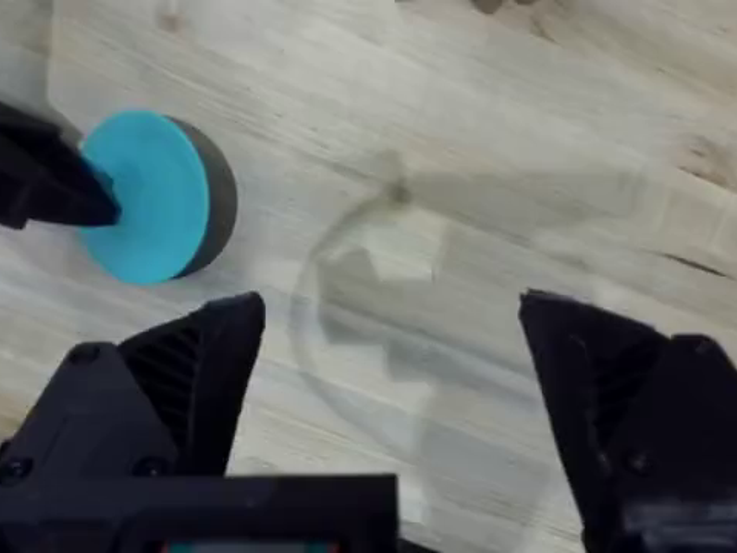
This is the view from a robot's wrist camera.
If you stretched a string from the plate @ (154,194) straight to pixel (568,255), how long would it be (metres)? -> 0.295 m
Estimate the distance from the camera to the plate @ (154,194). In metres, please. -> 0.393 m
distance from camera to pixel (131,42) (metres)? -> 0.386 m
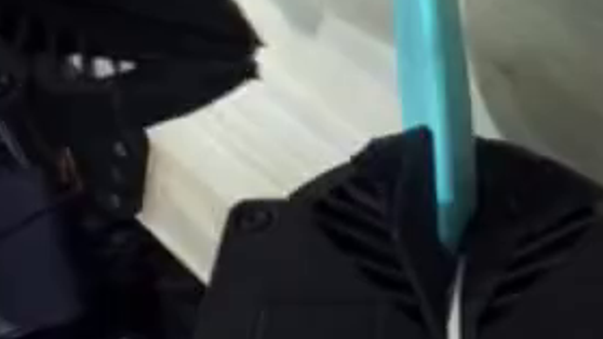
If you stretched a string from pixel (379,111) straight to pixel (390,33), how long would it be (metres)? -> 0.037 m
Estimate the distance from the camera to pixel (81,63). In metres, please. -> 0.204 m
distance from camera to pixel (215,201) (metres)? -> 0.444 m
